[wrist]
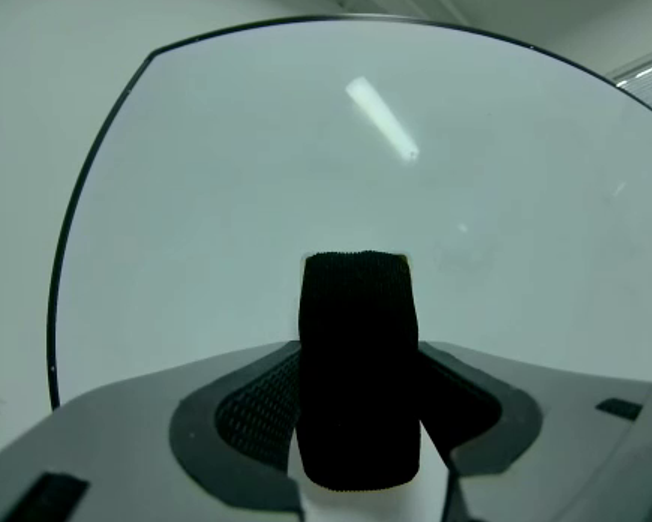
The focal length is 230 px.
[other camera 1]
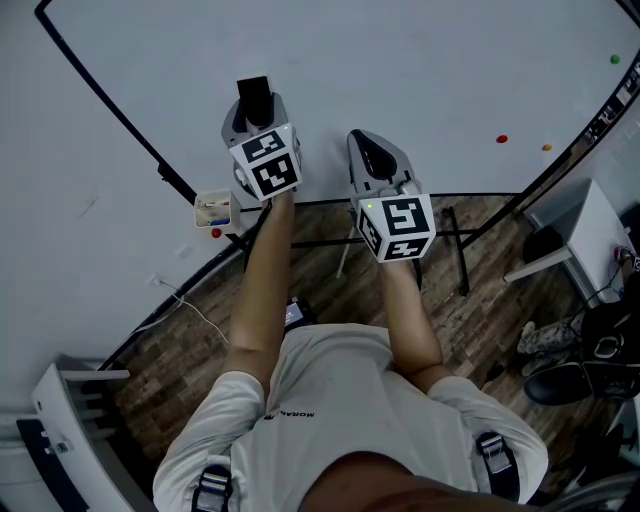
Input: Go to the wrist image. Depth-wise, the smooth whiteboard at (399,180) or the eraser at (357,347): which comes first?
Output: the eraser
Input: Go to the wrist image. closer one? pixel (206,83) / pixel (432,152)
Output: pixel (432,152)
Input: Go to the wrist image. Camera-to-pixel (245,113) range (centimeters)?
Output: 17.5 cm
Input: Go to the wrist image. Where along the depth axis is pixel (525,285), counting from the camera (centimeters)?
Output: 12.5 cm
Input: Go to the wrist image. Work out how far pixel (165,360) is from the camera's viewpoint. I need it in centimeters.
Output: 13.7 cm
